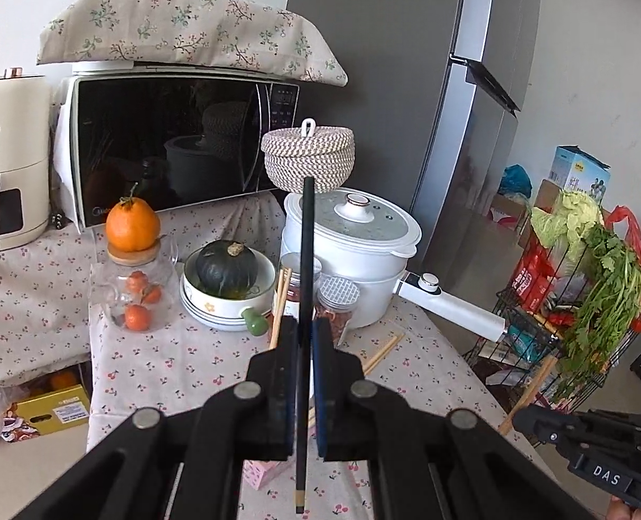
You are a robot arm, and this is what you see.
Does the black chopstick at pixel (305,251) appear deeper in the image than the green squash at pixel (225,277)?
Answer: no
Does the point at (185,161) appear deeper in the image than the point at (538,151)?
Answer: no
Does the microwave at pixel (176,150) appear deeper in the image than the point at (179,20)?
Answer: yes
Does the point at (527,186) appear deeper in the image than the point at (80,254)?
Answer: yes
The point at (178,331) closer than 60 cm to the lens?
Answer: yes
How far away from the viewer does the point at (77,361) sit (cm)? Round it. Answer in a sentence.
Answer: That's 50 cm.
